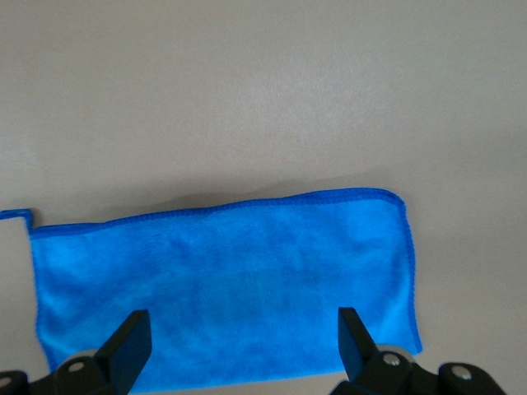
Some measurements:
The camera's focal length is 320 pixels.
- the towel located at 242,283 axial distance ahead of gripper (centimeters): 8.1
